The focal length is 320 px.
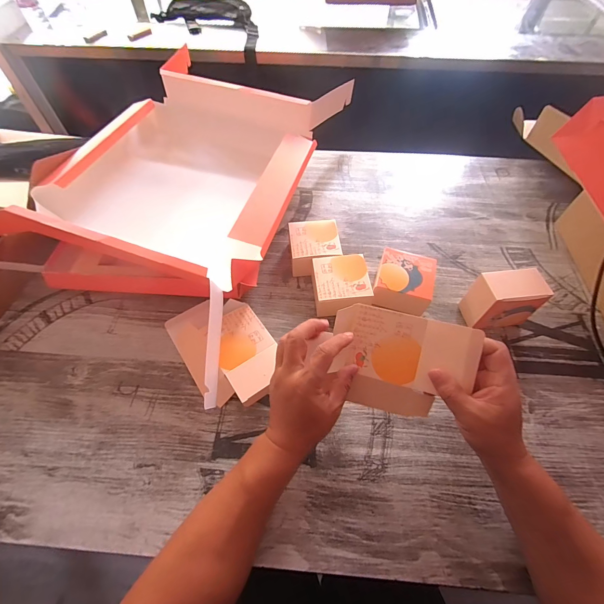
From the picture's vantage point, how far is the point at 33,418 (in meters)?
0.442

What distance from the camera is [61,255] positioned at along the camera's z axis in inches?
21.28

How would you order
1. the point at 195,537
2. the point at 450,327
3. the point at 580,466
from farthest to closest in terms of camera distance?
the point at 580,466 > the point at 450,327 > the point at 195,537

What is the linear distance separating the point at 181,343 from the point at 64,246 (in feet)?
0.909

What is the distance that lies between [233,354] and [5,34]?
4.141ft

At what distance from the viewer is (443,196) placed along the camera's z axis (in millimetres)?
702

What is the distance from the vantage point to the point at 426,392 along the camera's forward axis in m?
0.374

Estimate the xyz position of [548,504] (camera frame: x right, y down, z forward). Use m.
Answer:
(0.243, 0.199, 0.313)

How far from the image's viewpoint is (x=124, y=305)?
0.541m

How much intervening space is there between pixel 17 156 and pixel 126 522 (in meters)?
0.776

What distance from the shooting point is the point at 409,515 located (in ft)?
1.246

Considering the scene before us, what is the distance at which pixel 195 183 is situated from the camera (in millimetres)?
671

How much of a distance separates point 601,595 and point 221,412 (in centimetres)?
42.9

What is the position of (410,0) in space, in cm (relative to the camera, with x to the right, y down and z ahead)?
(35.4, -98.7, 104.0)

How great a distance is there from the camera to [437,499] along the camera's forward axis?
1.271ft

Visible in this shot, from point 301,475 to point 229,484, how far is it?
10.4 cm

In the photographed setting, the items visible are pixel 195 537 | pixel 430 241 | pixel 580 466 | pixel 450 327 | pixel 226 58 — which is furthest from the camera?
pixel 226 58

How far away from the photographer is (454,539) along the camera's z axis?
0.368m

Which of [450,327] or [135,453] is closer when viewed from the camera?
[450,327]

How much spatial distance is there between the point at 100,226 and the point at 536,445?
763mm

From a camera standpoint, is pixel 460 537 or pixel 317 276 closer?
pixel 460 537

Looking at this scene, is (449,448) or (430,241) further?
(430,241)

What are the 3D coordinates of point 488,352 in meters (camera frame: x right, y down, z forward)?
(0.201, 0.054, 0.343)
